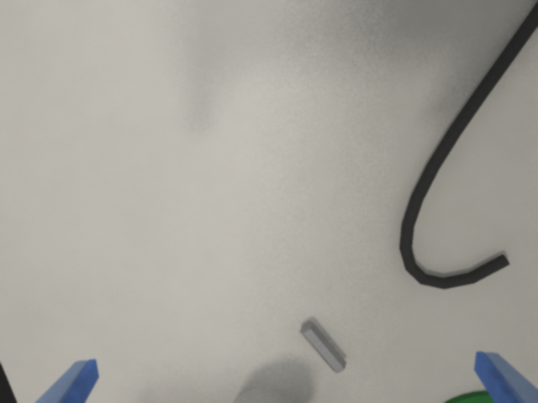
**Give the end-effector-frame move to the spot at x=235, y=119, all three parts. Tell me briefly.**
2.3 centimeters to the left, 5.2 centimeters up and 11.9 centimeters forward in the gripper frame.

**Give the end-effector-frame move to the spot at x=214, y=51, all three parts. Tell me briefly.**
3.2 centimeters to the left, 8.4 centimeters up and 11.8 centimeters forward in the gripper frame.

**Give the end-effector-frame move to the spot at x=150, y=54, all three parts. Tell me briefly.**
6.2 centimeters to the left, 8.3 centimeters up and 11.7 centimeters forward in the gripper frame.

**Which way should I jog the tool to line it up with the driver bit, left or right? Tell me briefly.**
That's right.

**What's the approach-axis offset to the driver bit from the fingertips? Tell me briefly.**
11.5 centimeters.

